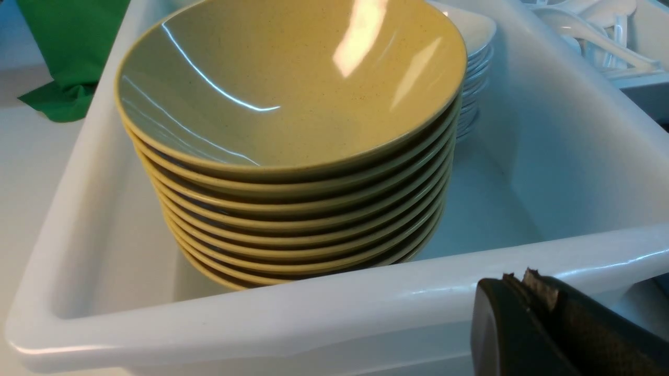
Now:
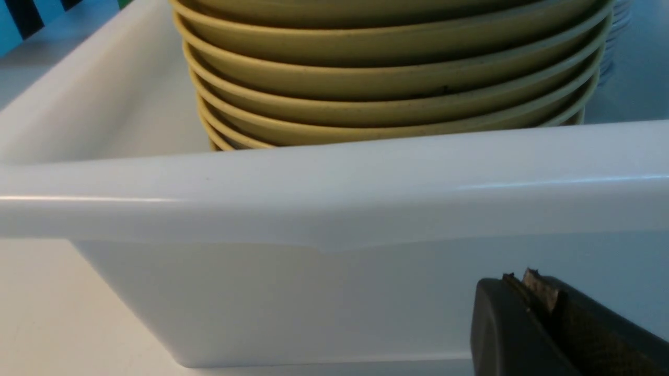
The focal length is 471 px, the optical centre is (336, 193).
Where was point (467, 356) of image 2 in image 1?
[377, 368]
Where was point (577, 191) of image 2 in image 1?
[411, 311]
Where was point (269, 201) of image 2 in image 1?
[245, 336]
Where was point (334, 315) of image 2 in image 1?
[285, 360]
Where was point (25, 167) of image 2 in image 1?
[79, 322]
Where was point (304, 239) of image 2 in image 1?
[267, 353]
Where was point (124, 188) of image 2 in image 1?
[153, 334]
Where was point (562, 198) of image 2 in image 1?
[404, 316]
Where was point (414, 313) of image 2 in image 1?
[338, 352]
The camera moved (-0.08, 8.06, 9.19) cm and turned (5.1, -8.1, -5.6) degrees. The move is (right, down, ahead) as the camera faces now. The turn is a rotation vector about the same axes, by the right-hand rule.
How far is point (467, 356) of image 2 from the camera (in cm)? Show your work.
Match in image 1: (377, 368)
Lens distortion: small
Corrected for the turn = (377, 368) rotated by (-5.1, 8.1, 5.6) degrees = (428, 428)
Disparity in y = 428 - 356 = 72 px
Pixels from centre = 428 - 193 = 235 px
Depth = (focal length × move down - pixels from centre × move ahead) / disparity = (471 × 8.06 - 235 × 9.19) / 72 = (3796.26 - 2159.65) / 72 = 1636.61 / 72 = 22.7 cm
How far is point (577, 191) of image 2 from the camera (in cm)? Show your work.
Match in image 1: (411, 311)
Lens distortion: small
Corrected for the turn = (411, 311) rotated by (-5.1, 8.1, 5.6) degrees = (469, 372)
Disparity in y = 372 - 191 = 181 px
Pixels from centre = 372 - 193 = 179 px
Depth = (focal length × move down - pixels from centre × move ahead) / disparity = (471 × 8.06 - 179 × 9.19) / 181 = (3796.26 - 1645.01) / 181 = 2151.25 / 181 = 11.9 cm
